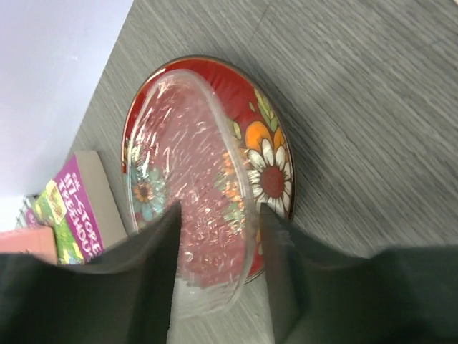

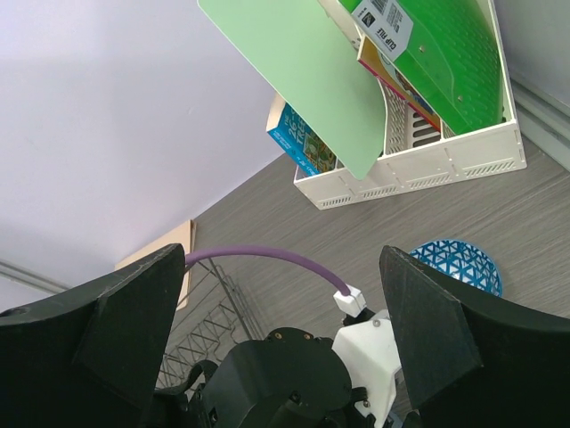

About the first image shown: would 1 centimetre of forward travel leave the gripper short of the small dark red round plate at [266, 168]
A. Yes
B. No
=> A
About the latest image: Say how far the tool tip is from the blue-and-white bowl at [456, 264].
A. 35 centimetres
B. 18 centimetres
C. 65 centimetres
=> A
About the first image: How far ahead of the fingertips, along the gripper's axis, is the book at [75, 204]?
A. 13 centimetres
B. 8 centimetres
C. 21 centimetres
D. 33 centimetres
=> B
